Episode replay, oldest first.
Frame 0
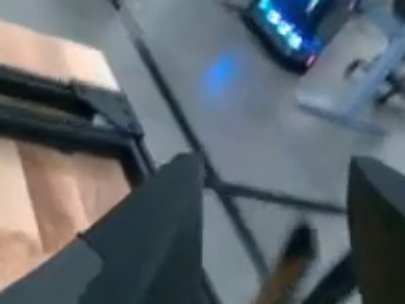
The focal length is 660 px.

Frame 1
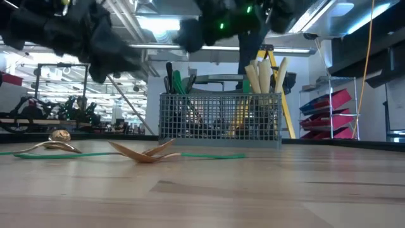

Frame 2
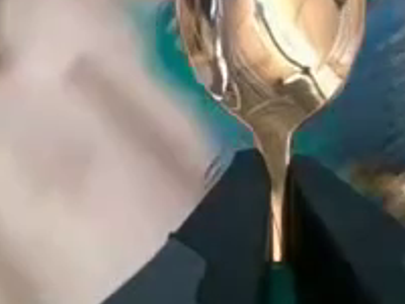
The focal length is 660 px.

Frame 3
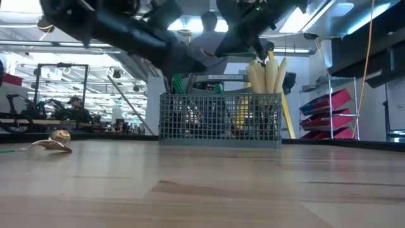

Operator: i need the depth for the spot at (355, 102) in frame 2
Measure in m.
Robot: 0.29
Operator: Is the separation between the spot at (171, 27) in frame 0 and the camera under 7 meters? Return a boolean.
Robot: True
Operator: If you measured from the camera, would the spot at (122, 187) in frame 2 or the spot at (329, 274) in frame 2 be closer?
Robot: spot at (329, 274) in frame 2
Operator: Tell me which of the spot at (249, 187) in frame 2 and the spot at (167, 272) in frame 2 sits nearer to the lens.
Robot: spot at (167, 272) in frame 2
